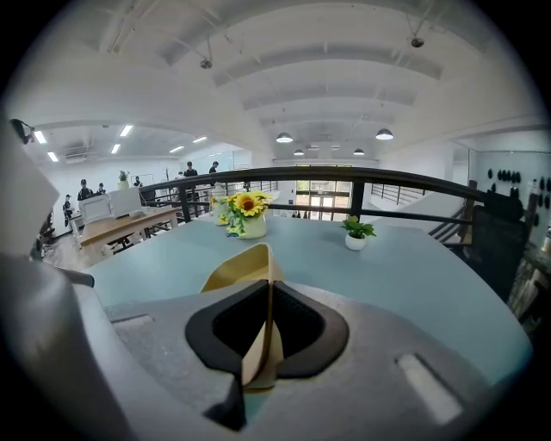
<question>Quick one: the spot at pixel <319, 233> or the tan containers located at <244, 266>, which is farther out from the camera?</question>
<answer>I think the spot at pixel <319, 233>.</answer>
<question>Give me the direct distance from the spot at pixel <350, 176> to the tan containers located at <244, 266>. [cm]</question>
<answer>66.4 cm</answer>
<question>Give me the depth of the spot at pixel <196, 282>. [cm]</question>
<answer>Roughly 25.2 cm.</answer>
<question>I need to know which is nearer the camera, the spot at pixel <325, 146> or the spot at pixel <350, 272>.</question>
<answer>The spot at pixel <350, 272> is the nearer one.</answer>
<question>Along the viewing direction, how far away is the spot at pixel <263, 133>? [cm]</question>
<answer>The depth is 511.9 cm.</answer>
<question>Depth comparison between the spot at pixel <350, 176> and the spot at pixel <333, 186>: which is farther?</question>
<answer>The more distant is the spot at pixel <333, 186>.</answer>
